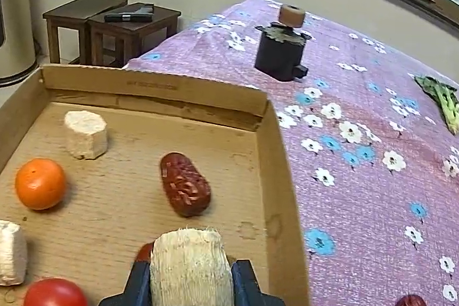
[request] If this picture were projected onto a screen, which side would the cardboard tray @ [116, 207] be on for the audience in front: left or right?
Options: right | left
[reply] left
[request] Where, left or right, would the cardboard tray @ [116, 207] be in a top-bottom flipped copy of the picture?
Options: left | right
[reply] left
